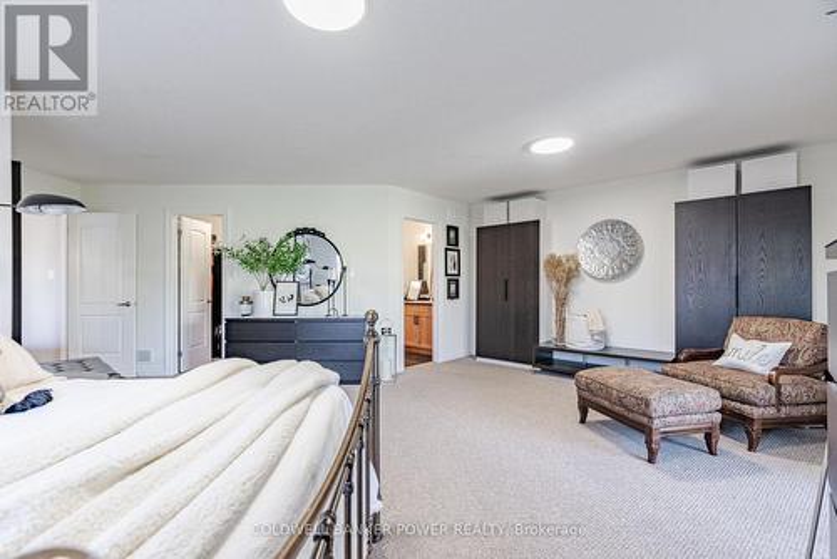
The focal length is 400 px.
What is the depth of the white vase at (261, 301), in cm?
467.6
